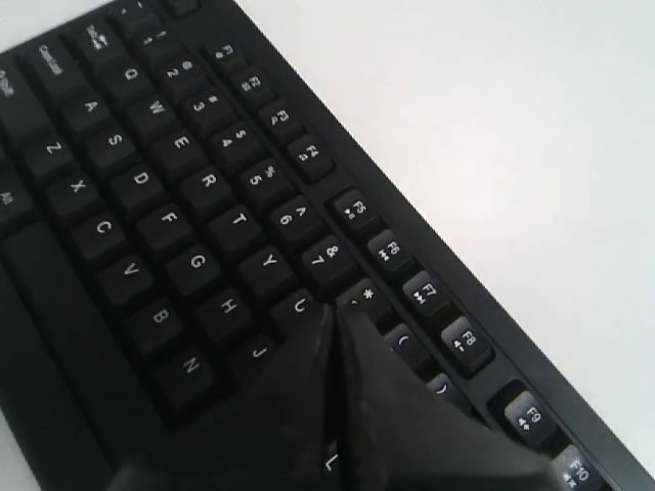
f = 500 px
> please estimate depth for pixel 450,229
about 20.3 cm
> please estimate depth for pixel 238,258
about 17.0 cm
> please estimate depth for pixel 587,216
about 20.8 cm
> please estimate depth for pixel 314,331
about 9.9 cm
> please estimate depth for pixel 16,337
about 16.0 cm
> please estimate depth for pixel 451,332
about 16.1 cm
